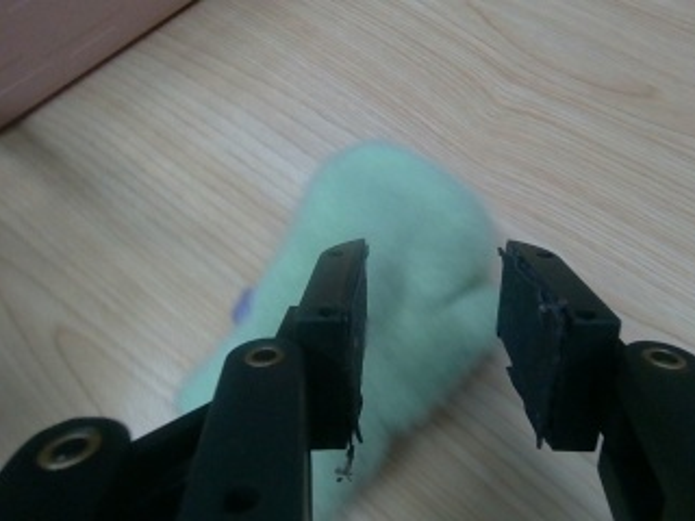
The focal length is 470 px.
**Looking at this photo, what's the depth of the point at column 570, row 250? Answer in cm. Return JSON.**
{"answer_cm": 16.4}

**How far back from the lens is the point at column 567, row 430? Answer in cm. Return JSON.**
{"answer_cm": 7.3}

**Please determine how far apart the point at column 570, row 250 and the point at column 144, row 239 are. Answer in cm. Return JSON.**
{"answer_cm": 15.8}

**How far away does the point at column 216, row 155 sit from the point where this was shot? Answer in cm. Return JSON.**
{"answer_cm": 19.9}

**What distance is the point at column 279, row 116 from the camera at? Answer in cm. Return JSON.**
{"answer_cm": 20.6}

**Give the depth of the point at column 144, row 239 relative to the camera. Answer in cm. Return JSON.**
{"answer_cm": 18.4}

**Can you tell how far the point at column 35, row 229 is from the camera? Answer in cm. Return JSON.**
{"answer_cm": 19.1}

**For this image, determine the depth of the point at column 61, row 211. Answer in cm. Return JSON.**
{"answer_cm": 19.4}

